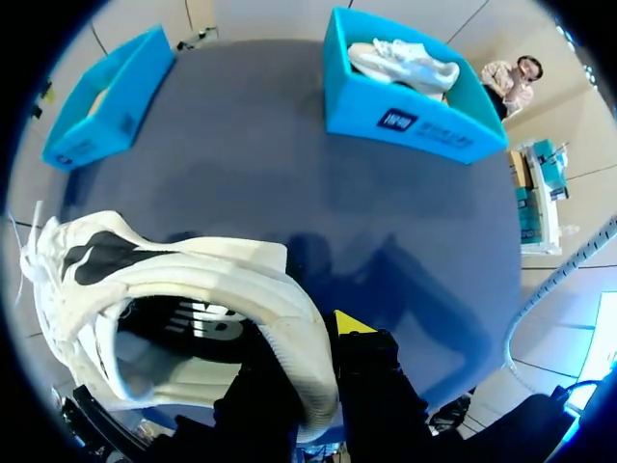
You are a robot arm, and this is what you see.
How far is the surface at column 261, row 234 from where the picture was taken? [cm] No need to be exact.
29
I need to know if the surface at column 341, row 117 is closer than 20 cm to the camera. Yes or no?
No.
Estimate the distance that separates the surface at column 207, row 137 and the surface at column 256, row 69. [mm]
196
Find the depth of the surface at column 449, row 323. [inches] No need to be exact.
14
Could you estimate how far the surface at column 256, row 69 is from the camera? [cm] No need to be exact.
31
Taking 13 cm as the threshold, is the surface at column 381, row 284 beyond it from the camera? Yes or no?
Yes.
